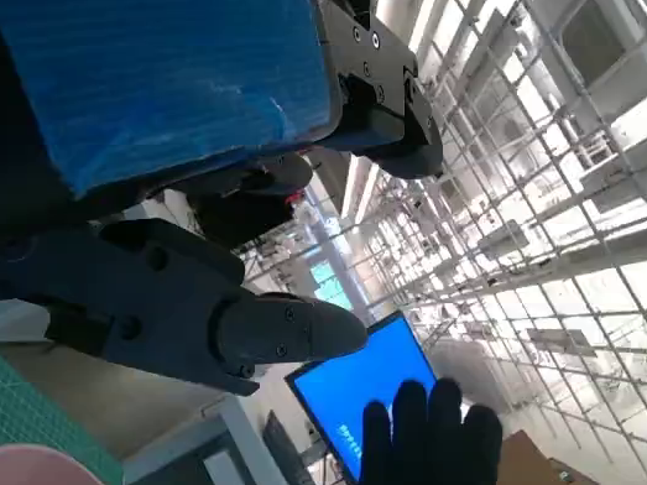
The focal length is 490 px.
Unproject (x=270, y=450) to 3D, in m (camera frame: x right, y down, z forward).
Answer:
(-0.120, 0.474, 1.083)

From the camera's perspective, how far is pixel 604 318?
407.9 centimetres

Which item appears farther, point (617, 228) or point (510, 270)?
point (510, 270)

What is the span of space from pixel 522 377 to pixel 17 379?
6.107 meters

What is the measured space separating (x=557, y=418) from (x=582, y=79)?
12.597 feet

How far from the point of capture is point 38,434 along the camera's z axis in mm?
463

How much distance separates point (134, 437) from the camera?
6.816 ft

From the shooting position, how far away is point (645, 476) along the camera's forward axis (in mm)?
4075

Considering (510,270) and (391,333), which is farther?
(510,270)

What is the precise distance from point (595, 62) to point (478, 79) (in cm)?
138.8

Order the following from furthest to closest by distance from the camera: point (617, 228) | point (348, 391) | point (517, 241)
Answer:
point (517, 241) → point (617, 228) → point (348, 391)

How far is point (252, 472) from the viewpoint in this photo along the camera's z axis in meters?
1.062

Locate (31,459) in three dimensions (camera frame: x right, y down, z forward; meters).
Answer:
(-0.193, 0.144, 0.319)

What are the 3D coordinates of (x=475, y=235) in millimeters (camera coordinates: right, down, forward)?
(1769, -77, 5576)

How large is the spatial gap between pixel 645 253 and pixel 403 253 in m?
2.837

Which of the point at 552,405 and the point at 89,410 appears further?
the point at 552,405

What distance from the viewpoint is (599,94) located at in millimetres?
3067

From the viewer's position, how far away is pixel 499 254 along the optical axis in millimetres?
5290

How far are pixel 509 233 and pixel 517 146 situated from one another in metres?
1.045

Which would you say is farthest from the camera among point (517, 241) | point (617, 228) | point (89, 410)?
point (517, 241)

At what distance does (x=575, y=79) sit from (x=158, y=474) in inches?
129.14

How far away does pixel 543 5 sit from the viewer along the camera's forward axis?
10.355 ft

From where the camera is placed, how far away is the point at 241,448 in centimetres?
107.6
